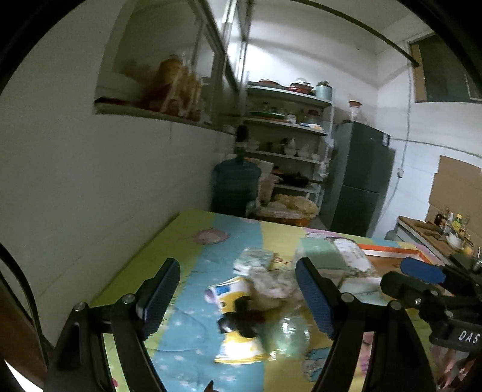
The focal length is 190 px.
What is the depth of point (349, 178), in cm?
174.7
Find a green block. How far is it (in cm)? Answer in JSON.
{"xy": [320, 251], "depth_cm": 28.2}
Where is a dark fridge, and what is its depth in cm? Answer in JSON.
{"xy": [358, 180], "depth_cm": 174.9}
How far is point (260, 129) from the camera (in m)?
2.10
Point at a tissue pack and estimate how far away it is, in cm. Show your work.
Location: (256, 259)
Edges: (234, 260), (271, 265)
Span in pixels = √((271 - 234)² + (265 - 260)²) = 37 px
True span ≈ 6.5 cm
Depth = focal length × true span / span in pixels = 190 × 6.5 / 37 = 33.4 cm
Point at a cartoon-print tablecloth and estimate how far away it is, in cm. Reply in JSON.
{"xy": [187, 241], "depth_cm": 39.4}
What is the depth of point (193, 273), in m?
0.30
